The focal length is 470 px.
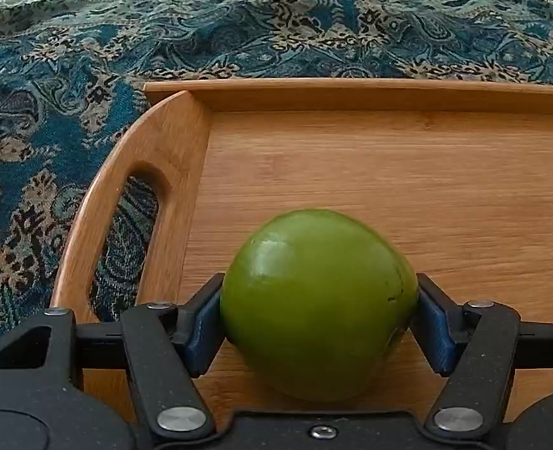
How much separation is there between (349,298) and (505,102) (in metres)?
0.21

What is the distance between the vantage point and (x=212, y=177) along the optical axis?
8.93 inches

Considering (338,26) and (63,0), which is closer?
(338,26)

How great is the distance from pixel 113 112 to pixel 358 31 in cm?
21.1

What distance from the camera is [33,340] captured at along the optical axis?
0.09 meters

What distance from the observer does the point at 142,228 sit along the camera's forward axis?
0.20 meters

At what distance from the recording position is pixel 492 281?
177 millimetres

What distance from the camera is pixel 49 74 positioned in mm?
331

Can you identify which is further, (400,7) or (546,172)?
(400,7)

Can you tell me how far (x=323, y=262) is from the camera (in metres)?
0.11

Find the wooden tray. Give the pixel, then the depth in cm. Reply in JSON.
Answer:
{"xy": [452, 174], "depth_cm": 22.4}

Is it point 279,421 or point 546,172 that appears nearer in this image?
point 279,421

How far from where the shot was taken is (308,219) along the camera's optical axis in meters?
0.12

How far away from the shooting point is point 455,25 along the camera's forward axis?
38.2cm

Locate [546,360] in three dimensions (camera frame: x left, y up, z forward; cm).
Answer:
(-5.8, -3.2, 8.9)

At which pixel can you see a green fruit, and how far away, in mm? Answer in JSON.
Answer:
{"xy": [319, 304], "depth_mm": 110}

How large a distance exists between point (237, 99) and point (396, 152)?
94mm

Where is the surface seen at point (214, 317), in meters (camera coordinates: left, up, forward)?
(0.016, -0.024, 0.121)

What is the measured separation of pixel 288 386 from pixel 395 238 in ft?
0.32
